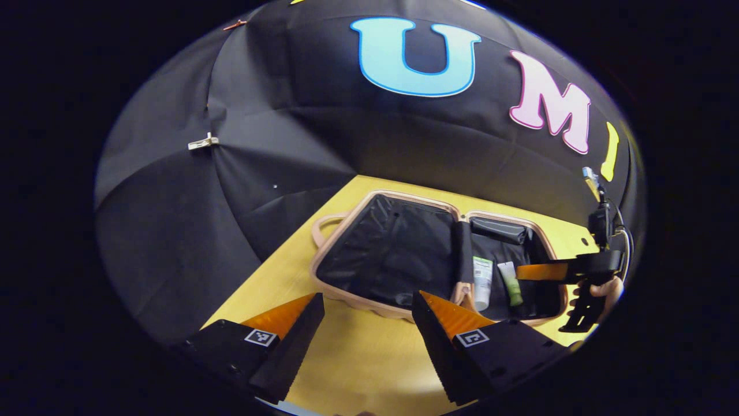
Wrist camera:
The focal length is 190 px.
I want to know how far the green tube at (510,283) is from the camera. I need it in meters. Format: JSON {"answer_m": 0.263}
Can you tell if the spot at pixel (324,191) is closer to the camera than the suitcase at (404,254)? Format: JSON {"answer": false}
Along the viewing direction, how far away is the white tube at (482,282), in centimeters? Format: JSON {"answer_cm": 27.3}
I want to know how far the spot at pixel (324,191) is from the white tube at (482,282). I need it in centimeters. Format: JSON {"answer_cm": 58.2}
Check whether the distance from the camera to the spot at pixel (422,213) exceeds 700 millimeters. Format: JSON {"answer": false}
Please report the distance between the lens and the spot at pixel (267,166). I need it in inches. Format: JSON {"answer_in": 20.6}
